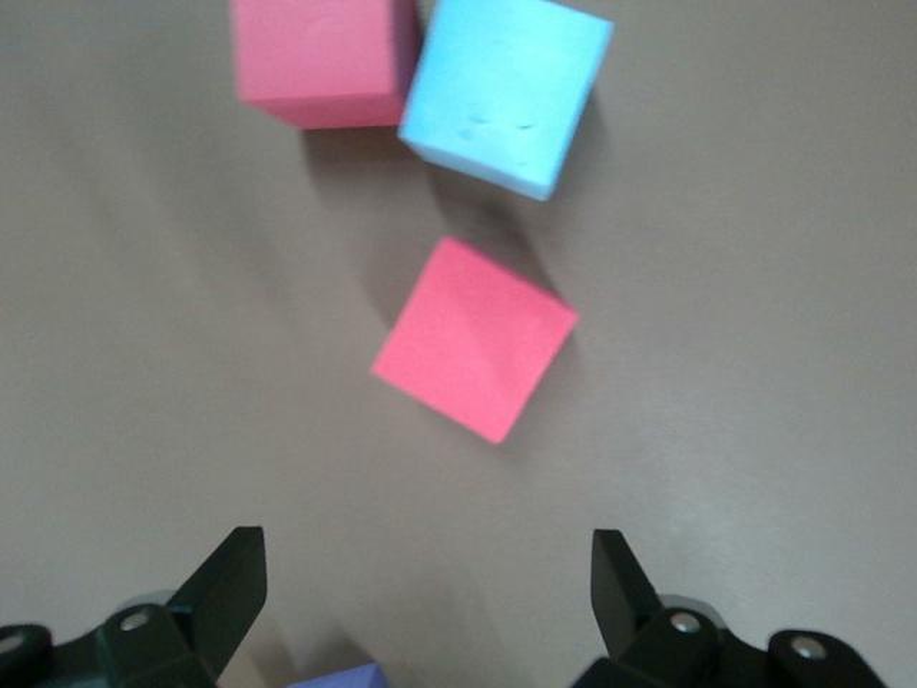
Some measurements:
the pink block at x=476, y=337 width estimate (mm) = 59
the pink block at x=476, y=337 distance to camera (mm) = 218
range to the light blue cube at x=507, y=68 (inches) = 7.9
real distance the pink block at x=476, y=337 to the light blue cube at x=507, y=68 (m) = 0.099
